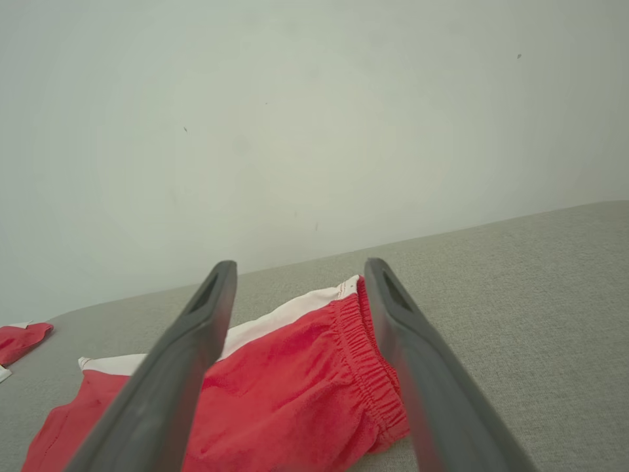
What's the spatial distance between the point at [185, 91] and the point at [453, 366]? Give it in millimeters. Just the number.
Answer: 670
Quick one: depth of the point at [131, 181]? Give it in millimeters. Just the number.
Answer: 676
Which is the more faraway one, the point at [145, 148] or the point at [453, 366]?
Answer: point at [145, 148]
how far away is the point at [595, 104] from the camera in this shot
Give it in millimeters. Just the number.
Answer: 525
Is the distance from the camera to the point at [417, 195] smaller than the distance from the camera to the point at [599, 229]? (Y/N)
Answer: N
